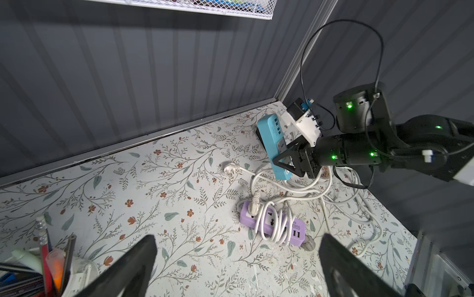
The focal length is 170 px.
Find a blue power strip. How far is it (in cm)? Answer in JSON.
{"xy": [272, 135], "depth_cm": 39.6}
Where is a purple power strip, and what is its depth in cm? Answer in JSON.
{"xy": [247, 220], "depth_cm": 41.0}
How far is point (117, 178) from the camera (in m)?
0.414
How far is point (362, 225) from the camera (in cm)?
53.6
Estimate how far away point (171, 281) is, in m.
0.333
